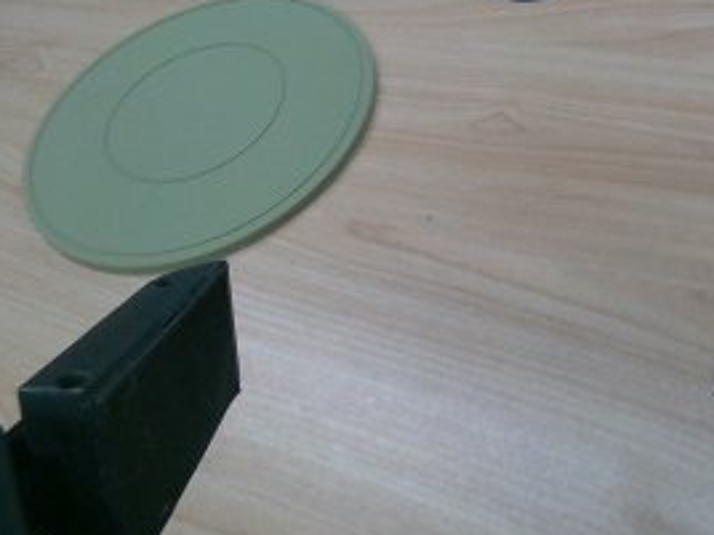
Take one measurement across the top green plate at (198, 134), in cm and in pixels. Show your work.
True size ≈ 15.9 cm
Opposite edges: (32, 217), (368, 49)
Size in pixels = √((368 - 32)² + (217 - 49)²) = 376 px
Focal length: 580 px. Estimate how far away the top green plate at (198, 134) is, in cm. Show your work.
Distance from the camera = focal length × true size / size in pixels = 580 × 15.9 / 376 = 24.5 cm
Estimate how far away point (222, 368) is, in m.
0.09
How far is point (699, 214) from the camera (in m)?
0.19
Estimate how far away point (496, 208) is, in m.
0.20
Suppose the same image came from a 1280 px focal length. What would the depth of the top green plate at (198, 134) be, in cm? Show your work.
Distance from the camera = focal length × true size / size in pixels = 1280 × 15.9 / 376 = 54.1 cm
